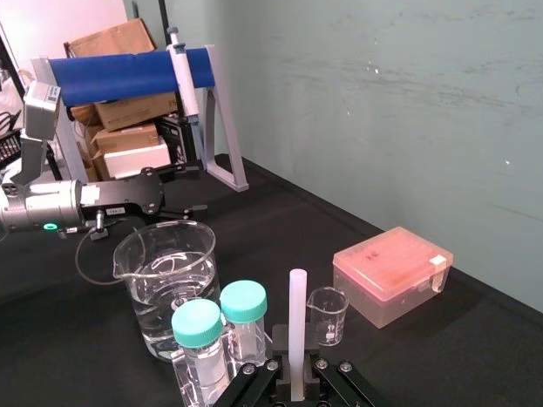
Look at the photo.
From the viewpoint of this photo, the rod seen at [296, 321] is 14.7 cm away.
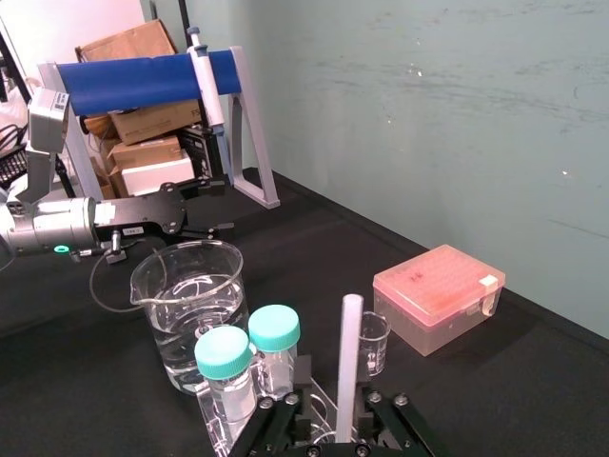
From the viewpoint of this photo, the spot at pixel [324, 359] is 38.2 cm away.
